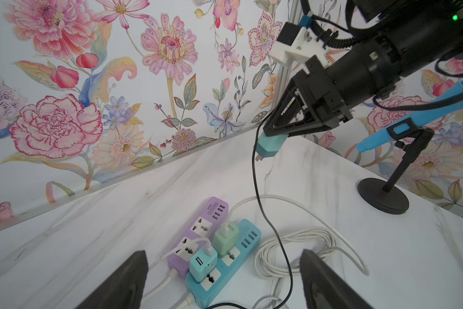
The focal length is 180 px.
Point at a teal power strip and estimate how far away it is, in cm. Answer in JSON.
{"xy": [206, 289], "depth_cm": 27.8}
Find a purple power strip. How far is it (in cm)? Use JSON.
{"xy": [211, 215], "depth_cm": 38.4}
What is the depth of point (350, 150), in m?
0.671
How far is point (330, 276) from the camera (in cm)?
7.3
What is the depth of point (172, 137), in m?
0.582
